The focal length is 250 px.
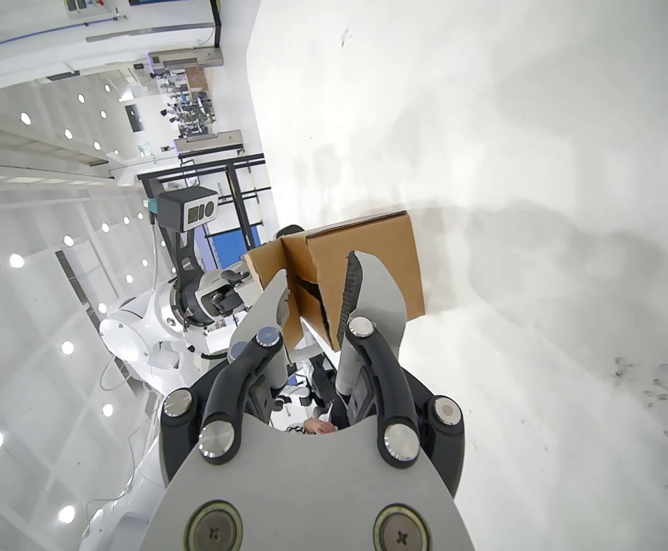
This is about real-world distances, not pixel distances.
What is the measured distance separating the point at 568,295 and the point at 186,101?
6.191 metres

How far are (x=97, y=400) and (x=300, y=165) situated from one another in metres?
5.612

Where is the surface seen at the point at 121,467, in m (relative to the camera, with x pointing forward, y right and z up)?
(3.976, -3.327, -3.383)

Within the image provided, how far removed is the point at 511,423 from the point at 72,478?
18.040ft

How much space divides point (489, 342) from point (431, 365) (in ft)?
0.240

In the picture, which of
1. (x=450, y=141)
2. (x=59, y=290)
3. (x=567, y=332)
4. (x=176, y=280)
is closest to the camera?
(x=567, y=332)

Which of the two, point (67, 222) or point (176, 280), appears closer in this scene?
point (176, 280)

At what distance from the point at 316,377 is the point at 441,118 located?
2.328 meters

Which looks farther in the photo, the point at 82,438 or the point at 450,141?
the point at 82,438

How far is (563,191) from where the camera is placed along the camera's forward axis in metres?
0.089

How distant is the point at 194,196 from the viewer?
0.843 ft

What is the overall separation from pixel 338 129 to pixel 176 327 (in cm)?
27.3

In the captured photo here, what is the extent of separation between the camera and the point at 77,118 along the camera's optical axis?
4.134 metres

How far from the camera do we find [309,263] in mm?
171

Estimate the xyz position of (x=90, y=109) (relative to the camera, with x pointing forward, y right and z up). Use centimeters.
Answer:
(442.2, -428.8, 299.6)

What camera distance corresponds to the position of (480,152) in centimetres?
11.6

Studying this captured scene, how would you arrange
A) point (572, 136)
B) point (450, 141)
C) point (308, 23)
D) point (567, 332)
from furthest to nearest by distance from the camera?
point (308, 23), point (450, 141), point (567, 332), point (572, 136)

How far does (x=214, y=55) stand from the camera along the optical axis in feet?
11.725

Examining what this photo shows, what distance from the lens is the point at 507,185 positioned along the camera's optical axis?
109mm

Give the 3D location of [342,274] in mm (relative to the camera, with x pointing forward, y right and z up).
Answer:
(168, 15, -5)

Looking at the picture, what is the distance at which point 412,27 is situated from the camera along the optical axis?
0.412 ft

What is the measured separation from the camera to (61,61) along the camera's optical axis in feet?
9.165

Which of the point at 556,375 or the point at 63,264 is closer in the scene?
the point at 556,375
